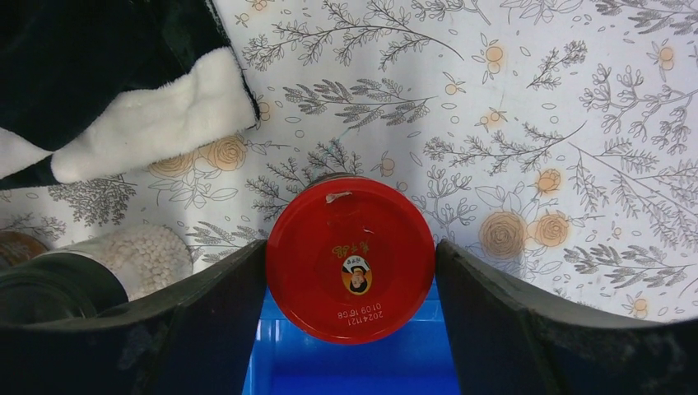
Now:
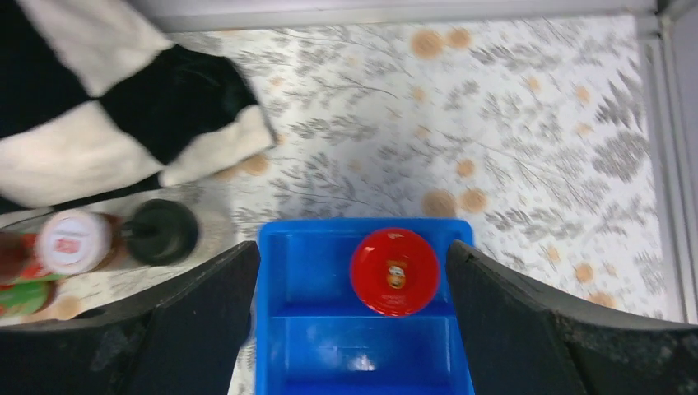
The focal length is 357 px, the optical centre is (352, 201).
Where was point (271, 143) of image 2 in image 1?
[251, 118]
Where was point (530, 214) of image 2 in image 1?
[620, 253]
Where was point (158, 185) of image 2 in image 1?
[51, 178]
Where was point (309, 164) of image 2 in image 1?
[312, 157]
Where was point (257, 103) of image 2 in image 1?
[225, 41]
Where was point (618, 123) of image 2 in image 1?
out of view
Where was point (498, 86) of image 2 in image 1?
[613, 55]
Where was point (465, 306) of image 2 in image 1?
on the gripper
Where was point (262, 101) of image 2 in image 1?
[235, 39]
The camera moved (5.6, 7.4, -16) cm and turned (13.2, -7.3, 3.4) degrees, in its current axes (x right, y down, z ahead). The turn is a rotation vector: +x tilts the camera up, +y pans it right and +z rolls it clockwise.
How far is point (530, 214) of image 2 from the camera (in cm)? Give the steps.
Match in image 1: (620, 253)
Lens distortion: small
Without the rotation = (620, 253) rotated by (-13.2, 7.3, -3.4) degrees = (726, 333)
Disparity in x = 726 - 530 = 196 px
Pixels from centre = 726 - 352 = 374 px
Depth = (focal length * move right - pixels from centre * move ahead) / disparity = (357 * 5.6 - 374 * (-16)) / 196 = (1999.2 - (-5984)) / 196 = 7983.2 / 196 = 40.7 cm
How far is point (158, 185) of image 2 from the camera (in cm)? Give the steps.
Match in image 1: (51, 178)
Lens distortion: small
Without the rotation = (51, 178) rotated by (-13.2, 7.3, -3.4) degrees = (119, 275)
Disparity in y = 275 - 185 = 90 px
Pixels from centre = 275 - 201 = 74 px
Depth = (focal length * move down - pixels from centre * move ahead) / disparity = (357 * 7.4 - 74 * (-16)) / 90 = (2641.8 - (-1184)) / 90 = 3825.8 / 90 = 42.5 cm
